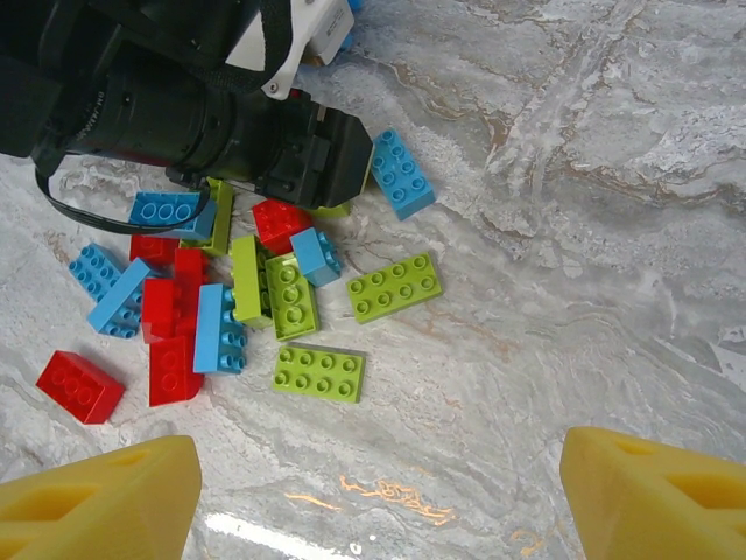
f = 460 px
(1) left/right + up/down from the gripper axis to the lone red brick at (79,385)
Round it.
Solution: Left 23 centimetres, down 15 centimetres
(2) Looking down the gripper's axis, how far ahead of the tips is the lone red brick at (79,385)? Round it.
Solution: 22 centimetres
